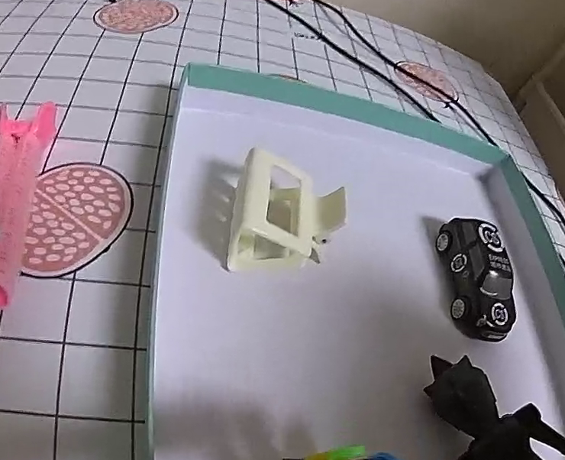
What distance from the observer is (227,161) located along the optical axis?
25.0cm

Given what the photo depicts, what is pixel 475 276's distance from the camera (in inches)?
8.99

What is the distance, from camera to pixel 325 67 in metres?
0.360

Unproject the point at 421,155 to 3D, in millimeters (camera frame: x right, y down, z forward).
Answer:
(93, -54, 312)

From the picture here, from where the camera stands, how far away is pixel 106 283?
0.187 m

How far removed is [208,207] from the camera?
226 mm

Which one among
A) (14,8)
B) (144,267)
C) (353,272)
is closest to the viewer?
(144,267)

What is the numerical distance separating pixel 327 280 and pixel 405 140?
0.133 metres

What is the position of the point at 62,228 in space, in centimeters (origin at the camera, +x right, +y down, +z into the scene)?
(-9.9, -0.5, 19.7)

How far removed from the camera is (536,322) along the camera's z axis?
10.06 inches

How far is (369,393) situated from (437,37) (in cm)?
48.7

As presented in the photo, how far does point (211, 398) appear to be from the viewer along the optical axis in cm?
16.7

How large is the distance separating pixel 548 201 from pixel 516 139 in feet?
0.275

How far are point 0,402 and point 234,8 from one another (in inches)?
14.03

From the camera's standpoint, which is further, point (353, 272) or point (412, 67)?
point (412, 67)

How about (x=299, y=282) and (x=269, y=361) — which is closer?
(x=269, y=361)

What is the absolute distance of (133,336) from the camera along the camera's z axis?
0.177 metres

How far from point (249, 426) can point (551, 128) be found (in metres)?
0.516

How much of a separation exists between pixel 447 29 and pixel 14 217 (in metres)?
0.521

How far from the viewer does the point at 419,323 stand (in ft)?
0.730

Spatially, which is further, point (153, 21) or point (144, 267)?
point (153, 21)

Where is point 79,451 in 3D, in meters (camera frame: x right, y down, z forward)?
(-0.074, 0.073, 0.142)

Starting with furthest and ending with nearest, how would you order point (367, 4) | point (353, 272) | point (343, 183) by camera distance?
point (367, 4) → point (343, 183) → point (353, 272)
